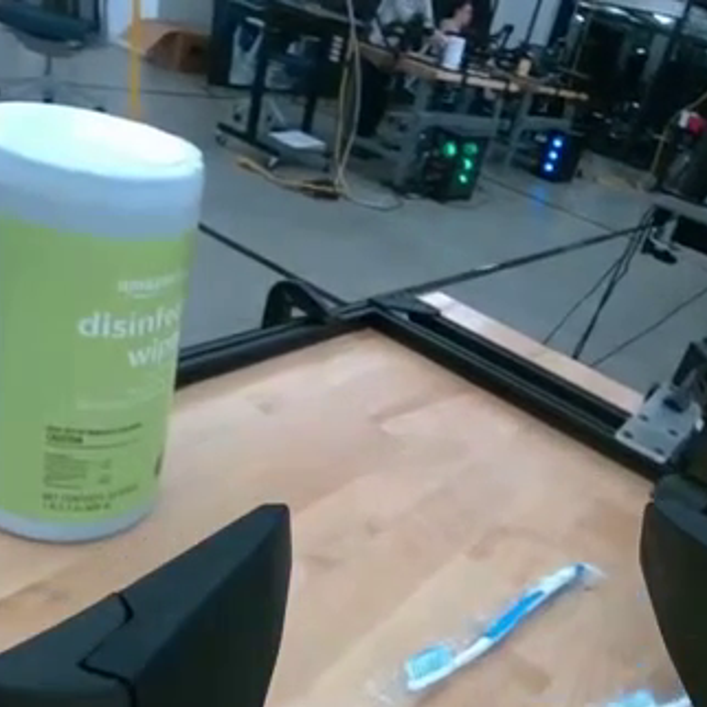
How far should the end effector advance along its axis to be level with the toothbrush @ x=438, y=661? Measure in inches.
8.8 inches

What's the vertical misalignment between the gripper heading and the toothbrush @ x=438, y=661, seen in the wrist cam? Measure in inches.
down 8.4 inches

